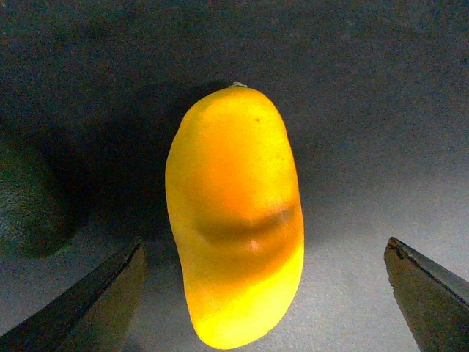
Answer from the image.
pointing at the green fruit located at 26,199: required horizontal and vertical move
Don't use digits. Left nine centimetres, up zero centimetres
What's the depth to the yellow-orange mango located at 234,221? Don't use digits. Eleven centimetres
